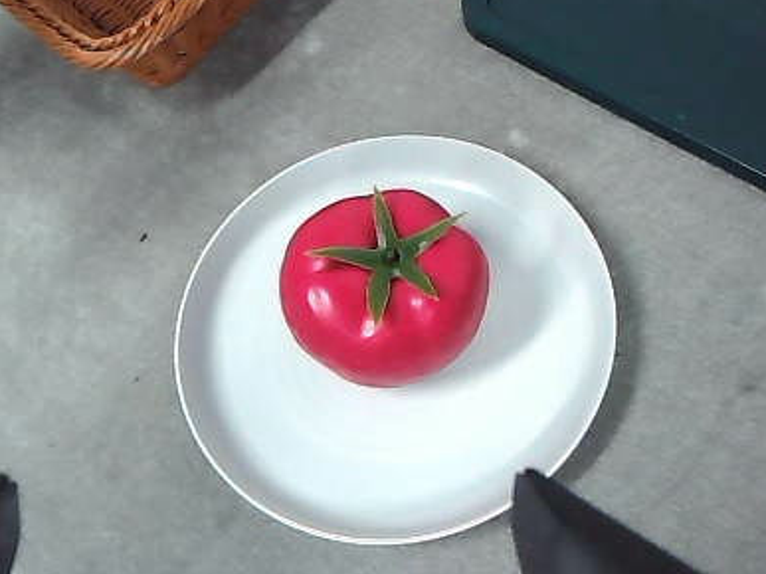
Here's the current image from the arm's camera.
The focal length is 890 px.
- How far should the jaws open to grab the tomato (millimetres)?
- 80 millimeters
- Planning a pinch grasp on the plate: how wide is it (millimetres)?
- 185 millimeters
- The tomato — depth (millimetres)?
- 330 millimeters
- Tell me the distance from the camera to the plate. Use millimetres.
- 370 millimeters
